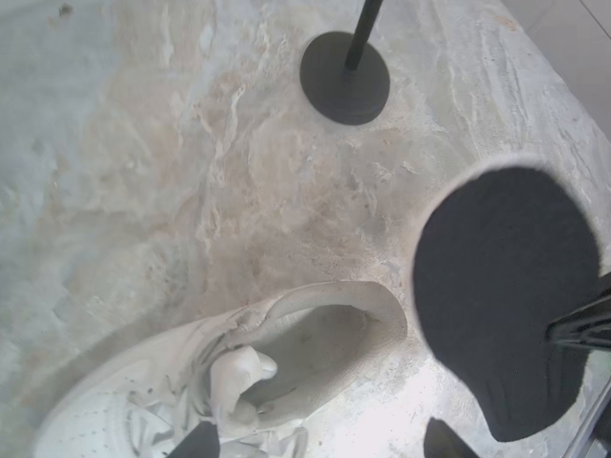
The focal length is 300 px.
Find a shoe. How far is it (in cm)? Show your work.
Pixel: (105, 413)
Edge pixels: (33, 453), (406, 330)
Size in pixels = sqrt((406 - 33)^2 + (453 - 330)^2) = 393 px
Actual size ≈ 26.2 cm
Depth = focal length * actual size / size in pixels = 300 * 26.2 / 393 = 20.0 cm
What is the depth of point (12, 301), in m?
0.24
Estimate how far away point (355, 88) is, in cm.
35.7
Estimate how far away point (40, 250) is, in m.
0.25
